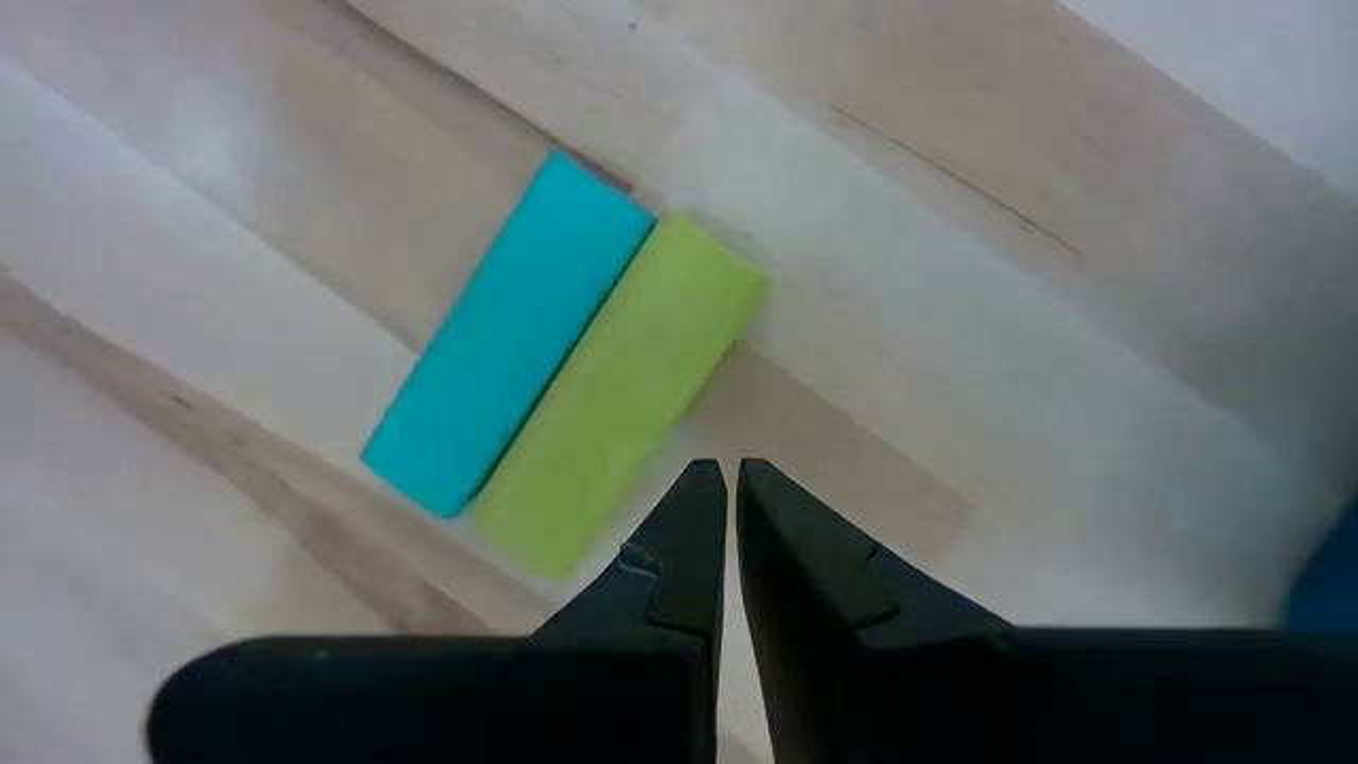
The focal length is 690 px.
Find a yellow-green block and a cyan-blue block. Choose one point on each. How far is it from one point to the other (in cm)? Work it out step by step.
Yellow-green block: at (675, 310), depth ≈ 13.4 cm
Cyan-blue block: at (573, 234), depth ≈ 13.5 cm
Difference in the image plane ≈ 2.5 cm
Depth difference = 13.5 − 13.4 = 0.1 cm
Total distance = √(difference in the image plane² + depth difference²) = √(2.5² + 0.1²) = 2.5 cm
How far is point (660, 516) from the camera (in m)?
0.083
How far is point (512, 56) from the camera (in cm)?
14.6
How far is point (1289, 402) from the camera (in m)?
0.135
